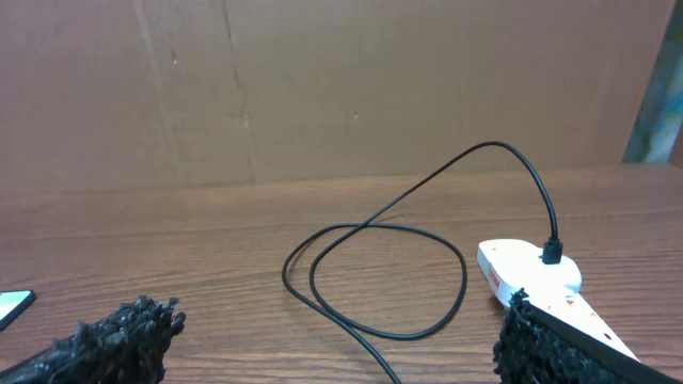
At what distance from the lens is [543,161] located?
0.622m

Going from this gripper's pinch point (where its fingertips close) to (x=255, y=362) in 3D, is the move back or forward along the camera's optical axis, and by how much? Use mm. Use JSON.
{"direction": "forward", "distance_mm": 201}

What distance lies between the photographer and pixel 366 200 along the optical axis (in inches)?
21.77

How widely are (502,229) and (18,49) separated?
2.603 feet

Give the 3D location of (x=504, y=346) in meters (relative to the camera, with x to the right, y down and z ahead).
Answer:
(0.046, 0.043, 0.096)

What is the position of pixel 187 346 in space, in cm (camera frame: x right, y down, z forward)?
(-13.9, 14.3, 31.6)

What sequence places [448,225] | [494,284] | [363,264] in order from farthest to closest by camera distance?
1. [448,225]
2. [363,264]
3. [494,284]

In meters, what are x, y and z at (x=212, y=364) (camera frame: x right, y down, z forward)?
(-0.108, 0.150, 0.297)

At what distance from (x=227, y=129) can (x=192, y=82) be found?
9.4cm

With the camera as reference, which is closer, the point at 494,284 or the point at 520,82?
the point at 494,284

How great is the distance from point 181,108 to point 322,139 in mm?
249

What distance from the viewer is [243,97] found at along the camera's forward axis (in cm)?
58.6

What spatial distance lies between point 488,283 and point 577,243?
0.470 ft

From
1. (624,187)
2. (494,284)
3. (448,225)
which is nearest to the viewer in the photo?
(494,284)

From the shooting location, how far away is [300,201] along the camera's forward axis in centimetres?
56.5

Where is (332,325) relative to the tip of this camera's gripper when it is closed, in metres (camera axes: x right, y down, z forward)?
(-0.006, 0.093, 0.232)

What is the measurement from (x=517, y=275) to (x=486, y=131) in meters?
0.371

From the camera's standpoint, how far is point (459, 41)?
0.542 meters

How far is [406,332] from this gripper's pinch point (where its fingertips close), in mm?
246

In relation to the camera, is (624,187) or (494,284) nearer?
(494,284)

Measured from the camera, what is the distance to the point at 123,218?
21.83 inches

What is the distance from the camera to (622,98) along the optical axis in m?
0.574

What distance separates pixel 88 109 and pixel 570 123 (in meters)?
0.838

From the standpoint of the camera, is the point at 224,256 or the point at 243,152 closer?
the point at 224,256

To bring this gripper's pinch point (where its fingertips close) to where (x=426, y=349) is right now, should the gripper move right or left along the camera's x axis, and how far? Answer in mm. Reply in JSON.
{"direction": "right", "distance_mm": 76}

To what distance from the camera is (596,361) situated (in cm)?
6.3

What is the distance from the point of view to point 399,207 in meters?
0.524
